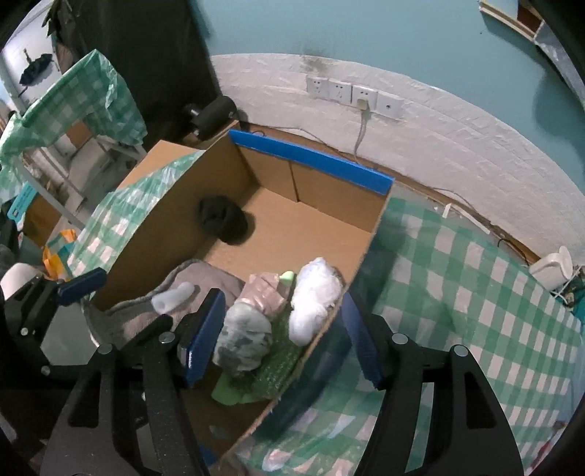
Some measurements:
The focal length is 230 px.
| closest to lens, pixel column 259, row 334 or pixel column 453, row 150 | pixel column 259, row 334 |
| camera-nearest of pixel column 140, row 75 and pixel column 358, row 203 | pixel column 358, row 203 |
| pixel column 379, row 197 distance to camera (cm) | 22.1 |
